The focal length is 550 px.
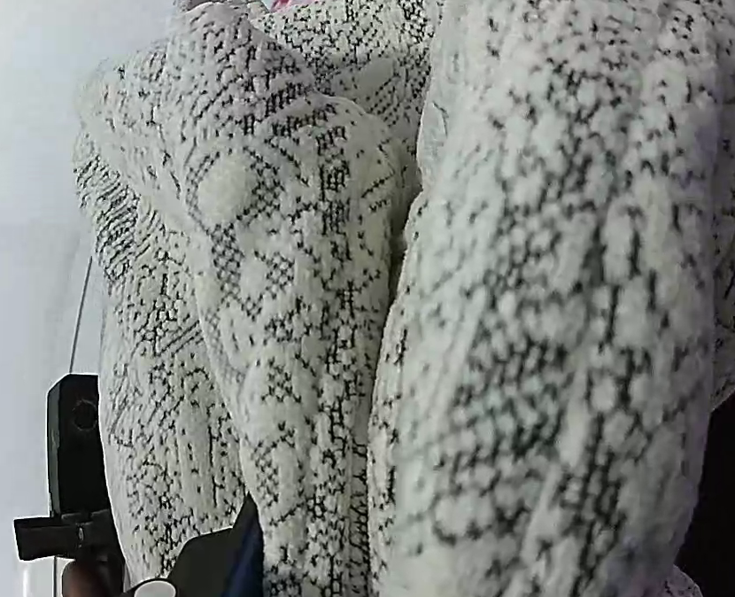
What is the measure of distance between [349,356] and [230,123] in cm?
5.2

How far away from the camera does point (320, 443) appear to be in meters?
0.09

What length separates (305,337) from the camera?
9.0 cm

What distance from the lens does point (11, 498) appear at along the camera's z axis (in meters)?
1.08

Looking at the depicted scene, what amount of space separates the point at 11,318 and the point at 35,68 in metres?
0.71

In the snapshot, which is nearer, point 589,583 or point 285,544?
point 589,583

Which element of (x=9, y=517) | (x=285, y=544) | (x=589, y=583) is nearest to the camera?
(x=589, y=583)

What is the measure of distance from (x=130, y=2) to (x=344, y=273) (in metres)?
1.28

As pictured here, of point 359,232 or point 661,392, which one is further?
point 359,232

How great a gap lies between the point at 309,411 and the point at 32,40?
142.2 cm

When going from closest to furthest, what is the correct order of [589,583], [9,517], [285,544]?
[589,583] → [285,544] → [9,517]

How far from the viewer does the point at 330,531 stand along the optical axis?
82mm

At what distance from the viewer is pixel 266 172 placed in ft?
0.32

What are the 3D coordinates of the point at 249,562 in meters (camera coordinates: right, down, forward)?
(-0.020, 0.044, 0.082)

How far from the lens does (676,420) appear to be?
0.172ft

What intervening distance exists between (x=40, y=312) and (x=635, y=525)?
1.67m

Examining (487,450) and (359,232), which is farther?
(359,232)

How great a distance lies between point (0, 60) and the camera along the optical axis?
105.1 centimetres

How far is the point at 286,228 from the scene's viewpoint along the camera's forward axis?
9.5 cm

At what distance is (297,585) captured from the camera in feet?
0.26

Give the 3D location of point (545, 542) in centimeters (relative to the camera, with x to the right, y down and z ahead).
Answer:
(1.9, 2.6, 5.2)

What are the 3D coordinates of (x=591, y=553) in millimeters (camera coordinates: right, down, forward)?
(25, 27, 51)
